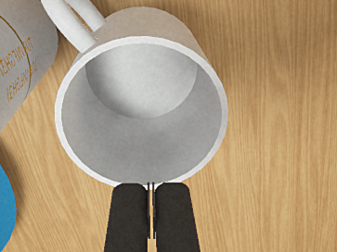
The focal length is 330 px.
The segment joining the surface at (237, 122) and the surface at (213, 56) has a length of 2.2 inches.
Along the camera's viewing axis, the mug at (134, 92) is 9.0 inches out.
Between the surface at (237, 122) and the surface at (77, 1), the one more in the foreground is the surface at (77, 1).
